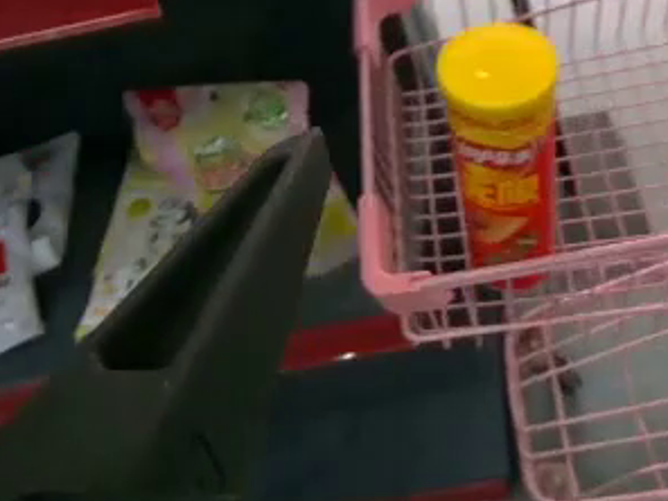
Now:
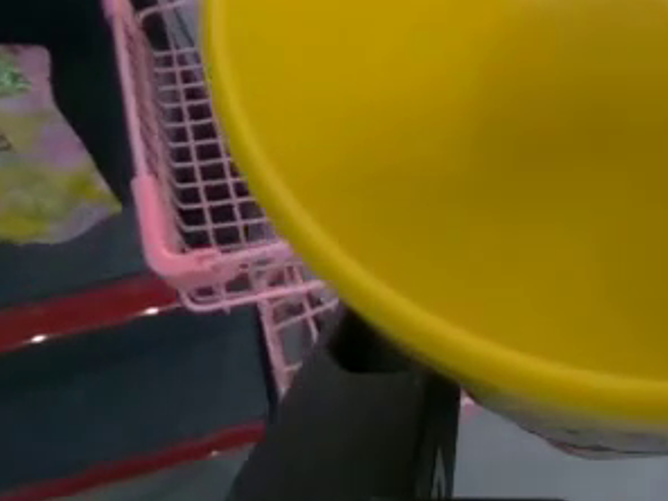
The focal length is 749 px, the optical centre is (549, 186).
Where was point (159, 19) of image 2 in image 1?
[409, 58]
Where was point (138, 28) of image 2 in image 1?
[387, 65]
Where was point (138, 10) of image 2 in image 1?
[390, 50]
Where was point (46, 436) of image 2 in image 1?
[311, 471]
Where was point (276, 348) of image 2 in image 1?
[517, 409]
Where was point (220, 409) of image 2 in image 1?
[460, 466]
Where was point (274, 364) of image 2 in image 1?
[514, 425]
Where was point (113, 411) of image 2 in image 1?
[367, 455]
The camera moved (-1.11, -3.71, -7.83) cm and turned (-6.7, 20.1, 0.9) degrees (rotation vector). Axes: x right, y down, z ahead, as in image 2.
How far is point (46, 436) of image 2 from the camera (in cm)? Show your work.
Match in image 1: (311, 471)
Lens distortion: small
With the camera's turn undone = (311, 471) rotated by (6.7, -20.1, -0.9) degrees = (-7, 426)
Parallax in x = -7 - 46 = -53 px
Pixels from centre = -7 - 549 = -556 px
Depth = (focal length * move right - pixels from centre * move ahead) / parallax = (749 * (-1.11) - (-556) * (-7.83)) / (-53) = (-831.39 - 4353.48) / (-53) = -5184.87 / (-53) = 97.8 cm
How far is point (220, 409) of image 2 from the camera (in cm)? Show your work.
Match in image 1: (460, 466)
Lens distortion: small
With the camera's turn undone = (460, 466) rotated by (6.7, -20.1, -0.9) degrees = (183, 397)
Parallax in x = 183 - 220 = -37 px
Pixels from centre = 183 - 549 = -366 px
Depth = (focal length * move right - pixels from centre * move ahead) / parallax = (749 * (-1.11) - (-366) * (-7.83)) / (-37) = (-831.39 - 2865.78) / (-37) = -3697.17 / (-37) = 99.9 cm
